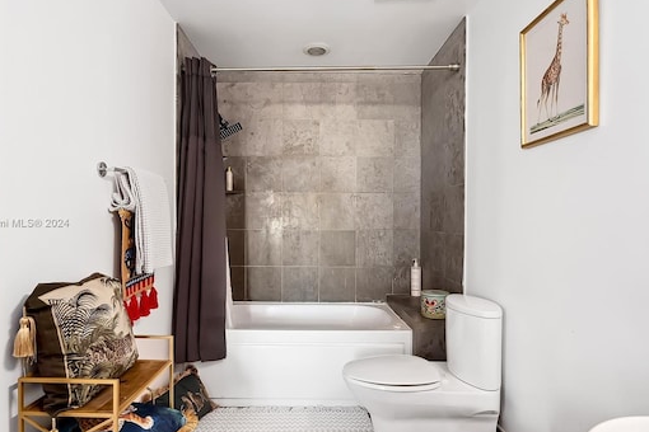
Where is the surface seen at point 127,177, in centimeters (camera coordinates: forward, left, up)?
(173, 84, 16)

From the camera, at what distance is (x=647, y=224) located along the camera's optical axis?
3.70 ft

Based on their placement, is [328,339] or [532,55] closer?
[532,55]

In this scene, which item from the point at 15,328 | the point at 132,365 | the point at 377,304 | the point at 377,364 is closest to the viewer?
the point at 15,328

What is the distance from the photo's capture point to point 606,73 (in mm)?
1276

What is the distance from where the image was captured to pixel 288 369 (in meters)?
2.50

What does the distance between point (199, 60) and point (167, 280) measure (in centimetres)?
137

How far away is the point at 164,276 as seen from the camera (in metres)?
2.28

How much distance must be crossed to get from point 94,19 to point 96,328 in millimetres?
1162

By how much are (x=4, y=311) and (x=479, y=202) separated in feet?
6.80

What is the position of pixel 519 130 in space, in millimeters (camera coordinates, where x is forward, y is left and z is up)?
(1792, -837, 367)

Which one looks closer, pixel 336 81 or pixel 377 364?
pixel 377 364

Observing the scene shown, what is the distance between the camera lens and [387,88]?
10.9ft

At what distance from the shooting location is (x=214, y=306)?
2448mm

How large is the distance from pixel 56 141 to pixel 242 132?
80.2 inches

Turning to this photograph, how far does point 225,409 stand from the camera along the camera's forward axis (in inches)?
97.1

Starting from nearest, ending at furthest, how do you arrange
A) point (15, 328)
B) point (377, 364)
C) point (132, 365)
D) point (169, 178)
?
1. point (15, 328)
2. point (132, 365)
3. point (377, 364)
4. point (169, 178)

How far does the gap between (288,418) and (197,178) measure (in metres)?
1.53

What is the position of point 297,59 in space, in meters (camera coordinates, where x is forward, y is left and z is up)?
(3.01, 0.20, 1.14)

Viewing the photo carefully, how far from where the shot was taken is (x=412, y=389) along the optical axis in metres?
1.84

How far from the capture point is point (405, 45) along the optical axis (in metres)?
2.80

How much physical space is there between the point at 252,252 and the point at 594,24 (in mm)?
2606

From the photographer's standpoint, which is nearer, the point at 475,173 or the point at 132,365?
the point at 132,365
